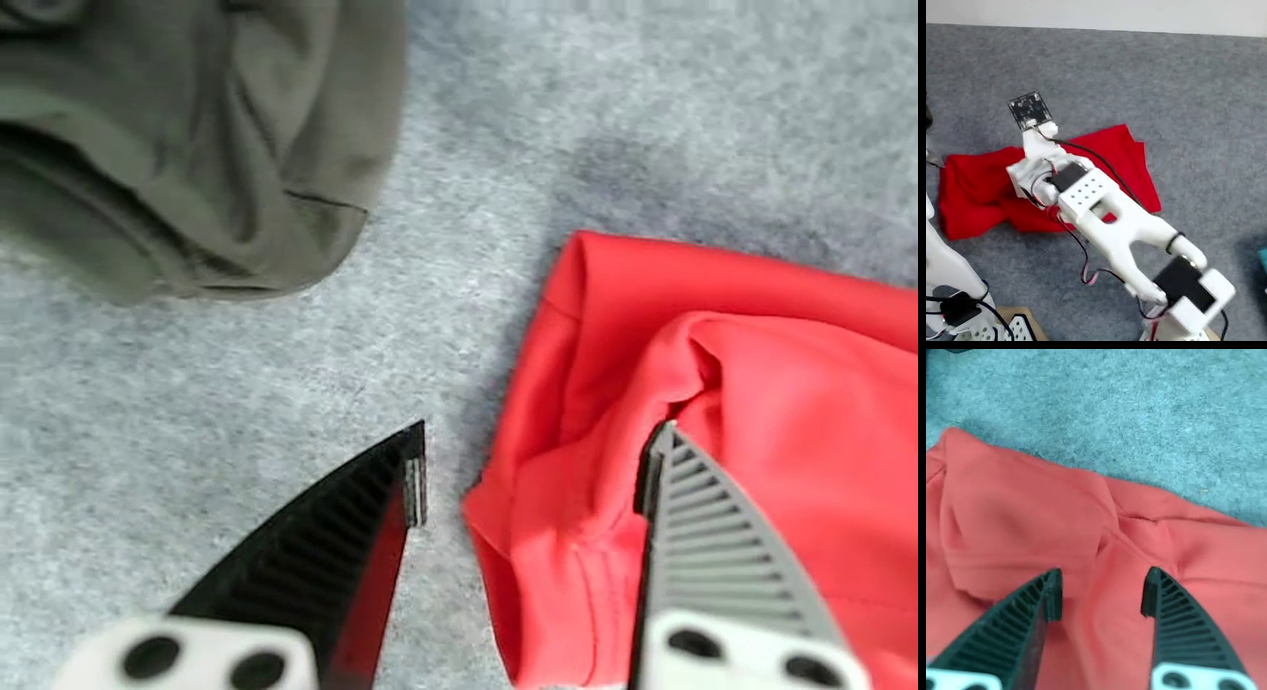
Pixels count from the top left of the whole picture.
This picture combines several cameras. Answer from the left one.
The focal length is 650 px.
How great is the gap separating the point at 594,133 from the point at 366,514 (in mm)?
100

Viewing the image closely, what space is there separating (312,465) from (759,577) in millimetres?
139

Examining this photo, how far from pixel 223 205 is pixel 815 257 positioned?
142 millimetres

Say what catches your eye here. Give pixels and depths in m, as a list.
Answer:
- dark olive shirt [188,130]: 0.136 m

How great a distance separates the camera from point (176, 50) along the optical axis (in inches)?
5.18

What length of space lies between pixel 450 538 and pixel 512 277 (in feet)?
0.298

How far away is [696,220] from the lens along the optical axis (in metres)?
0.160

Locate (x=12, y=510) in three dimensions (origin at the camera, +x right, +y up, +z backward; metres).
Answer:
(-0.141, -0.051, -0.205)

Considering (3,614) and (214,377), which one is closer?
(214,377)

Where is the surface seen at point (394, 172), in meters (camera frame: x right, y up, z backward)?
(-0.015, 0.042, -0.156)

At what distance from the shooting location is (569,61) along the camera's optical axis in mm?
144

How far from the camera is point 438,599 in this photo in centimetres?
22.0

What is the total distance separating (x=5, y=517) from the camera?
0.678 feet

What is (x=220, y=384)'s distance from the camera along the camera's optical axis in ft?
0.602

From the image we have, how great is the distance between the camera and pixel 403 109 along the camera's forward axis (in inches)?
5.87

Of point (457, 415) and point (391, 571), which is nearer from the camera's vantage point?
point (391, 571)

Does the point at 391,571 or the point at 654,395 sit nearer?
the point at 391,571

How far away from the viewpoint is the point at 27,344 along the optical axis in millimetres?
178
